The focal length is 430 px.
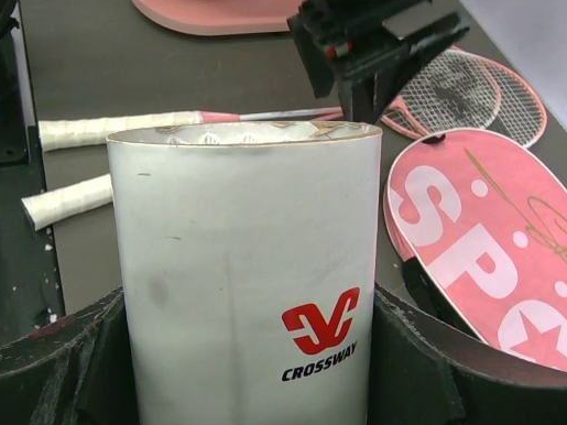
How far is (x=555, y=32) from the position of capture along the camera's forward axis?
0.68 m

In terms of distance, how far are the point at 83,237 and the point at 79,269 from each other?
1.25 inches

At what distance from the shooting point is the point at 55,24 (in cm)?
51.7

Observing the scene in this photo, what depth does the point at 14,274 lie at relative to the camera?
13.90 inches

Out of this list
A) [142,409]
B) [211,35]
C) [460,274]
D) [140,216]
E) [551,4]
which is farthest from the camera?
[551,4]

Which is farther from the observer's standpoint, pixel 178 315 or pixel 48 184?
pixel 48 184

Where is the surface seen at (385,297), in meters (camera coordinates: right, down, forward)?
(0.026, 0.022, 0.110)

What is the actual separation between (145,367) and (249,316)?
0.099 feet

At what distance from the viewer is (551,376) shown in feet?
0.21

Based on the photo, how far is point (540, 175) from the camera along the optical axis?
527 millimetres

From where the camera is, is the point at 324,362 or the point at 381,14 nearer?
the point at 324,362

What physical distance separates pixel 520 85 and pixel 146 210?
723mm

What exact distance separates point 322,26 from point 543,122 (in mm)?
450

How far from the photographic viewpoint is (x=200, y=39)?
565 mm

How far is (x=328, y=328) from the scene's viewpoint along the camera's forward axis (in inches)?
3.45

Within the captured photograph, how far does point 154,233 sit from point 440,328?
61 millimetres

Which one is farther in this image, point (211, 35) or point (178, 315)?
point (211, 35)

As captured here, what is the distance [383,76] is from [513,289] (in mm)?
276

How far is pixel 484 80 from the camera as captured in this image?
0.65m

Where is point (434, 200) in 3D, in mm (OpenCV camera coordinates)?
(165, -12, 478)

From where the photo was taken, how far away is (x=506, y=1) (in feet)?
2.44

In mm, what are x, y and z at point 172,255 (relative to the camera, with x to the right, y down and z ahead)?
(-20, 8, 78)

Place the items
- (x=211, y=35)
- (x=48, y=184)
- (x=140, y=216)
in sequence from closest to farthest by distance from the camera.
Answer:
(x=140, y=216) < (x=48, y=184) < (x=211, y=35)
